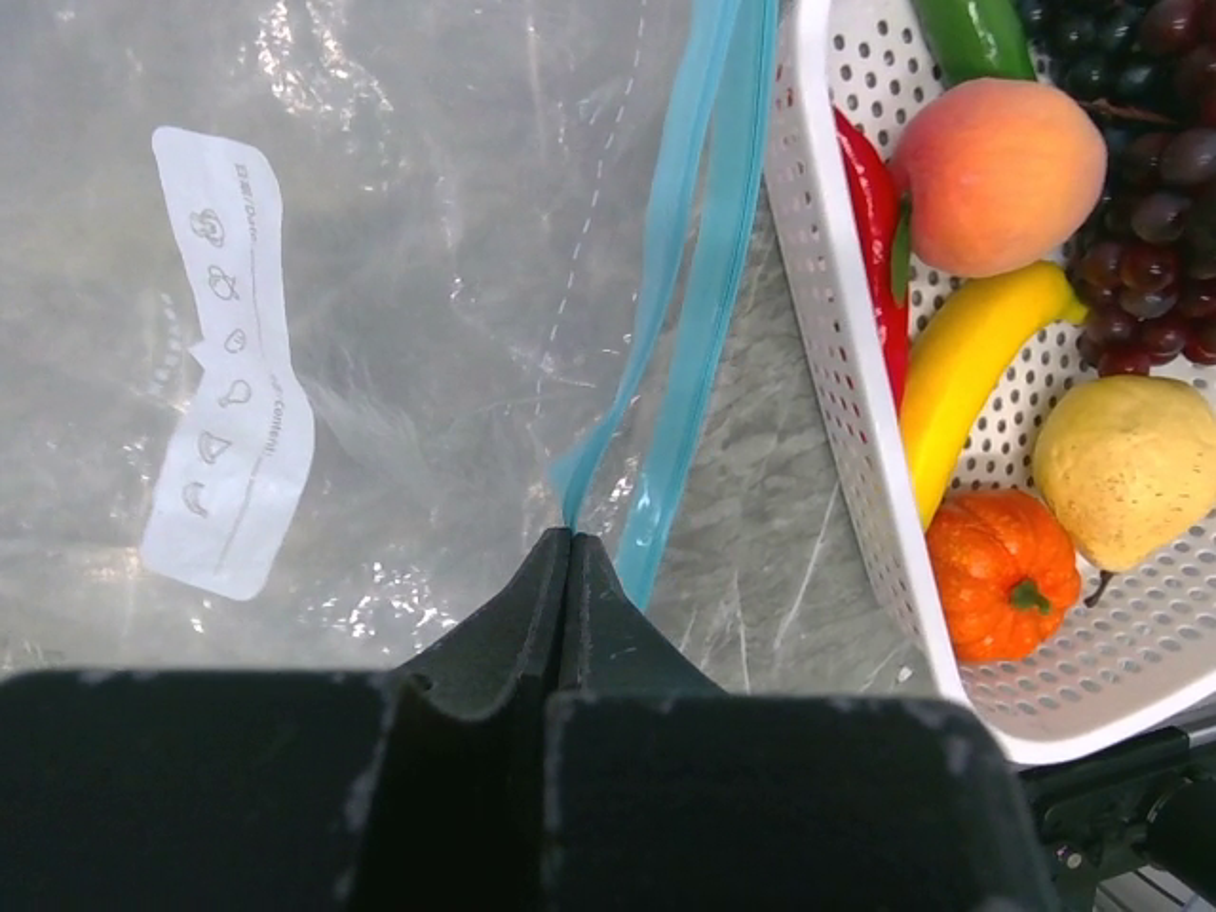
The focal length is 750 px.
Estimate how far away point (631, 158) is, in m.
0.297
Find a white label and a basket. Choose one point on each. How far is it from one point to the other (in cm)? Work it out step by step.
White label: at (238, 460), depth ≈ 28.3 cm
Basket: at (1129, 660), depth ≈ 34.5 cm
Difference across the image ≈ 39.8 cm
Depth difference = 34.5 - 28.3 = 6.2 cm
Straight-line distance = √(difference across the image² + depth difference²) = √(39.8² + 6.2²) = 40.3 cm
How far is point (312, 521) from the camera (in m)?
0.295
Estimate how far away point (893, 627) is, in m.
0.385
